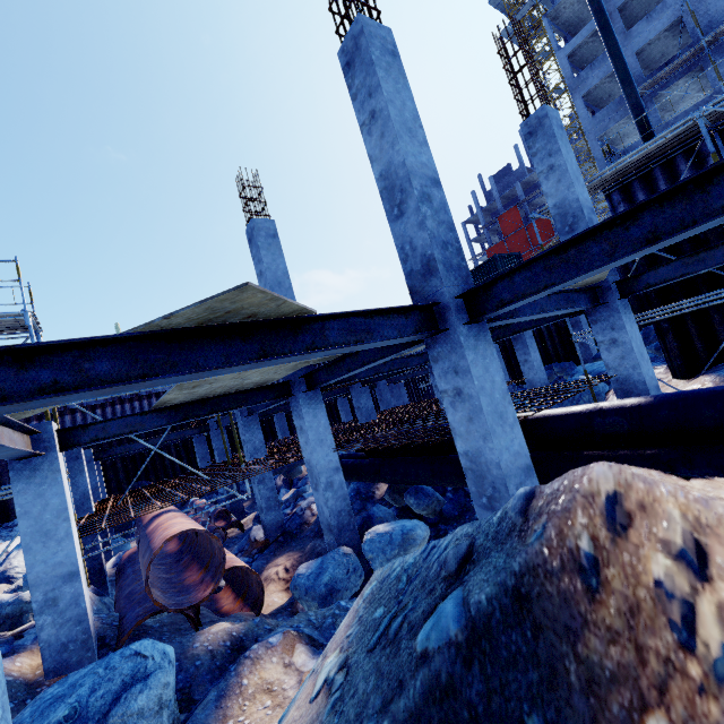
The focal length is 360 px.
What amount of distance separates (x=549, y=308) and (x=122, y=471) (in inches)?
996

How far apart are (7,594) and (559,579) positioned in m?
17.6

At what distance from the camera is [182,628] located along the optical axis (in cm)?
674

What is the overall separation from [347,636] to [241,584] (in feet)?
29.1

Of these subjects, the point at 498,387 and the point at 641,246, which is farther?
the point at 498,387

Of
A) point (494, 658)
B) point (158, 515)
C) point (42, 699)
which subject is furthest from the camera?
point (158, 515)

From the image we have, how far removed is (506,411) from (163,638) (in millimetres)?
6788

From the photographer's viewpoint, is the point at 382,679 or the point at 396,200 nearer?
the point at 382,679

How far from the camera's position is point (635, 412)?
5.18 m

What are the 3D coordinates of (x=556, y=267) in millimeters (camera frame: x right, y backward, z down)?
(1980, -3695, -964)

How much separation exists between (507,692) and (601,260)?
3.68 meters

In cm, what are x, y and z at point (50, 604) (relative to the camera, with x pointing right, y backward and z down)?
(-475, -551, 369)

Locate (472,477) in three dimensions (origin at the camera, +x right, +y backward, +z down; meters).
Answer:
(1.43, -4.68, 1.50)

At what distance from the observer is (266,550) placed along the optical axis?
1183cm

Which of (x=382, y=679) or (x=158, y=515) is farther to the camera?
(x=158, y=515)

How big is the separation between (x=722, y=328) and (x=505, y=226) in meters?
58.8

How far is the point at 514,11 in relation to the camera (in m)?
43.2

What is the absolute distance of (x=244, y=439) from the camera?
496 inches

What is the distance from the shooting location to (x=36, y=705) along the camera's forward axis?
3828 millimetres

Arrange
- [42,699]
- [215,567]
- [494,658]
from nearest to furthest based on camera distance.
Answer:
[494,658] → [42,699] → [215,567]

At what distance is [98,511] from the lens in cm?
964

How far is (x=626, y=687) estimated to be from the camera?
0.58 meters

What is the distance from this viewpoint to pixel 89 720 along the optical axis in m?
3.62
